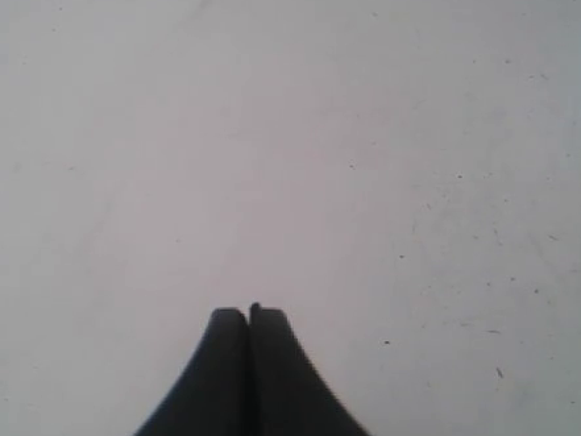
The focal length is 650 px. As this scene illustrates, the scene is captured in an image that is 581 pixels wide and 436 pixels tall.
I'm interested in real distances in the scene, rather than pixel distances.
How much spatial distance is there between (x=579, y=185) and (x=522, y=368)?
10.1cm

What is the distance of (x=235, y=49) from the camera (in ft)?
1.230

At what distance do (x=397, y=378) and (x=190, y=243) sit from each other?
0.101 metres

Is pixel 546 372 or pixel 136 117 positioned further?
pixel 136 117

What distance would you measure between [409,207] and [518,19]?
169 mm

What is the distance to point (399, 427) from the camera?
0.229 meters

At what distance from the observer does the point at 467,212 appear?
0.292 meters

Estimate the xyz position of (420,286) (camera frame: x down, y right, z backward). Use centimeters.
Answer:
(2.7, 5.2, -26.6)

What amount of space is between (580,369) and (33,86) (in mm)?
297

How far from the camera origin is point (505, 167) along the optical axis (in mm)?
310

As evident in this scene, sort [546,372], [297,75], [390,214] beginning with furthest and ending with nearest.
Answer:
[297,75] → [390,214] → [546,372]

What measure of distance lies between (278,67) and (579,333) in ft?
0.662

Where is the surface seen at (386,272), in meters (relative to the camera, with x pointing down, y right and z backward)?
(0.022, 0.039, -0.270)

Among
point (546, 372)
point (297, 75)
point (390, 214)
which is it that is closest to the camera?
point (546, 372)

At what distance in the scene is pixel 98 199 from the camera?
0.295 metres

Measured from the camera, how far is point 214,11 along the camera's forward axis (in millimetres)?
402

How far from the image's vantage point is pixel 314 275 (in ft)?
0.880

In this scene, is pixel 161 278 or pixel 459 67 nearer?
pixel 161 278

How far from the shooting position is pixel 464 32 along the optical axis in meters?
0.383

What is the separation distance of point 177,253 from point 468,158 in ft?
0.474

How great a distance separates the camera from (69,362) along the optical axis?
0.793ft

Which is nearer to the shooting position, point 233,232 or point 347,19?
point 233,232

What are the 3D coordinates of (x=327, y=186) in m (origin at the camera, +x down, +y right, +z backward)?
(-0.015, 0.017, -0.302)
